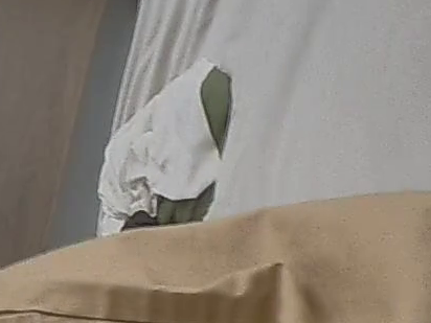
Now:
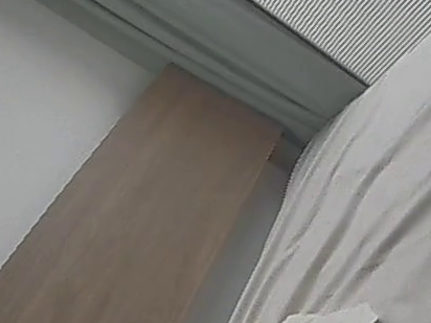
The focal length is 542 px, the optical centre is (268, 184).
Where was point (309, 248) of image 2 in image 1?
[160, 43]
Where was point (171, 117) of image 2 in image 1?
out of view
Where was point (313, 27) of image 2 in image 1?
out of view
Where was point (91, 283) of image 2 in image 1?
out of view
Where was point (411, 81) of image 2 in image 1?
out of view
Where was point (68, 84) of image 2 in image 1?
out of view
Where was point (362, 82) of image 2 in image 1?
out of view
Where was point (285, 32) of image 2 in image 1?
out of view
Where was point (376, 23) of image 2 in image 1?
out of view
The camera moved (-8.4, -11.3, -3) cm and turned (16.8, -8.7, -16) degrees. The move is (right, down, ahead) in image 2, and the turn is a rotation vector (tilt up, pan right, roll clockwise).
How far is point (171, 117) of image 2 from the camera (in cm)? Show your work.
Same point in image 1: out of view, so can't triangulate
Depth by eye ≈ 145.9 cm
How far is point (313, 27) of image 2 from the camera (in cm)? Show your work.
Same point in image 1: out of view, so can't triangulate
Depth by eye ≈ 143.3 cm
